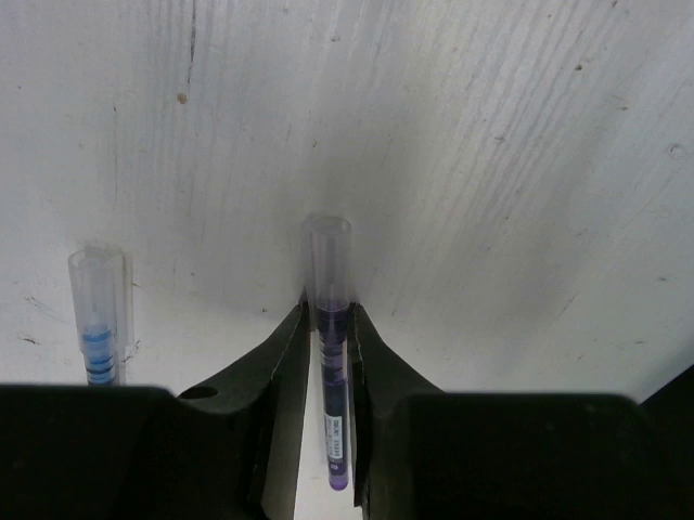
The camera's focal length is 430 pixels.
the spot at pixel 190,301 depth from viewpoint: 147 mm.
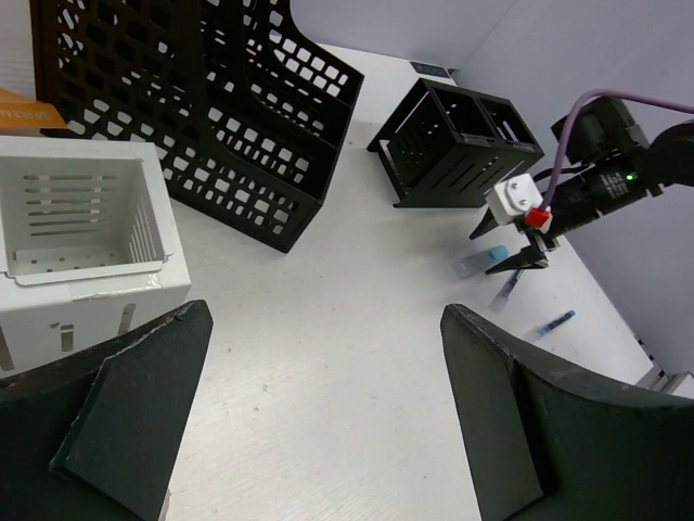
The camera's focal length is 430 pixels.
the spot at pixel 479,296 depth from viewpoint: 575 mm.
